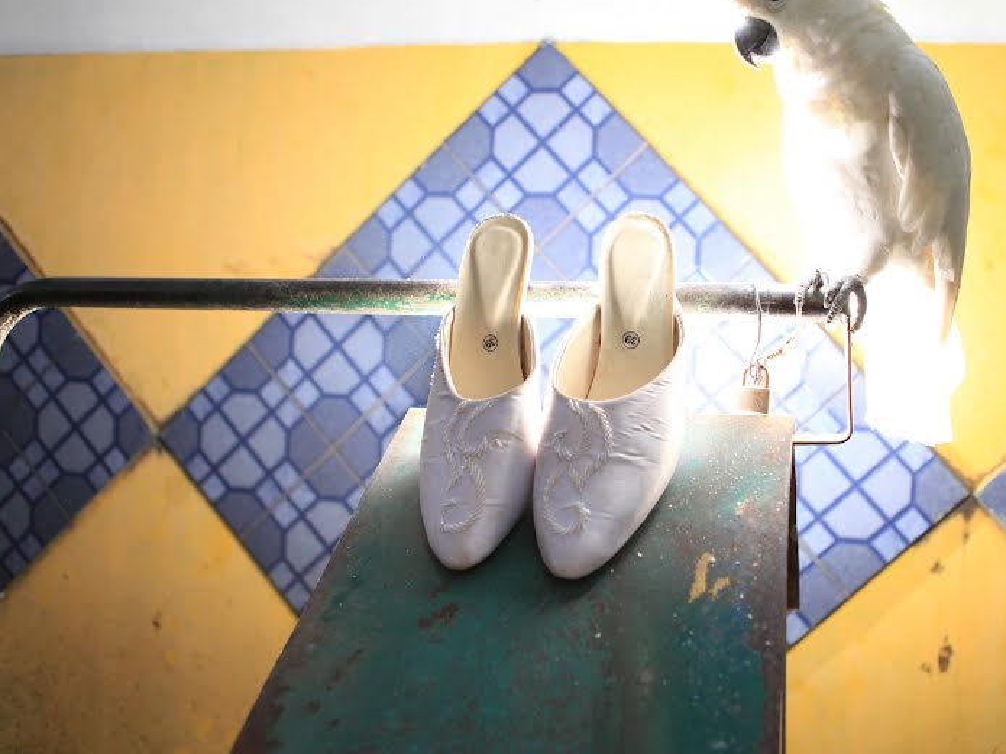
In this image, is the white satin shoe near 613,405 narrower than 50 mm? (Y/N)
N
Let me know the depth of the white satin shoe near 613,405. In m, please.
roughly 0.875 m
